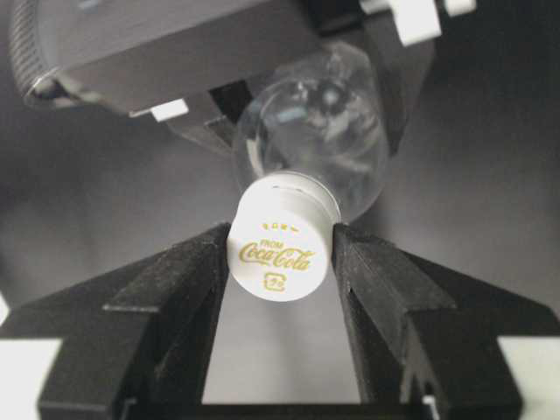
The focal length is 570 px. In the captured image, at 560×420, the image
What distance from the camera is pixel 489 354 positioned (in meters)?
0.078

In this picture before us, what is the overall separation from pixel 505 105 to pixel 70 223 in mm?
299

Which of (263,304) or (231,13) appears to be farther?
(263,304)

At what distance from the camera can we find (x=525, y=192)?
334 mm

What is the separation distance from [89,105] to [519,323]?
1.103ft

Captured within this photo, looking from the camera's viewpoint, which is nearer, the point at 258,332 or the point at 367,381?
the point at 367,381

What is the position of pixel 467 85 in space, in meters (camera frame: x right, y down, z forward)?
(0.106, -0.074, 0.315)

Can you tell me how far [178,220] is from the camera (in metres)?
0.389

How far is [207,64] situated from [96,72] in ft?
0.085

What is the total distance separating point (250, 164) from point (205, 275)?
0.317 ft

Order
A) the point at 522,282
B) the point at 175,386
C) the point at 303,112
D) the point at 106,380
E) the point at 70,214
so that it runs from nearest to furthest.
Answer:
the point at 106,380, the point at 175,386, the point at 303,112, the point at 522,282, the point at 70,214

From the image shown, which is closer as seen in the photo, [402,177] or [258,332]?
[402,177]

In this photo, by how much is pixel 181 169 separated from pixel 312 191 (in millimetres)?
223

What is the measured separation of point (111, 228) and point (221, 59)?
0.293 m

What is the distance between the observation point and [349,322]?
0.138 metres

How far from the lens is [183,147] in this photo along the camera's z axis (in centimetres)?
36.5

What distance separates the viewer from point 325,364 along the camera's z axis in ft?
1.368

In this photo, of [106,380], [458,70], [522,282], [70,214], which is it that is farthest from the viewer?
[70,214]

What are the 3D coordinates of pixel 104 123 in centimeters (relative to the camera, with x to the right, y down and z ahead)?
(-11.2, -6.1, 37.1)

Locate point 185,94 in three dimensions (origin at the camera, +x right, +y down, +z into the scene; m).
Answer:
(-0.024, -0.032, 0.148)

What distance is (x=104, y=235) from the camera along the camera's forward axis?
0.409 metres

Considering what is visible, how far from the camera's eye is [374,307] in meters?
0.112

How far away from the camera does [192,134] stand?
0.253m
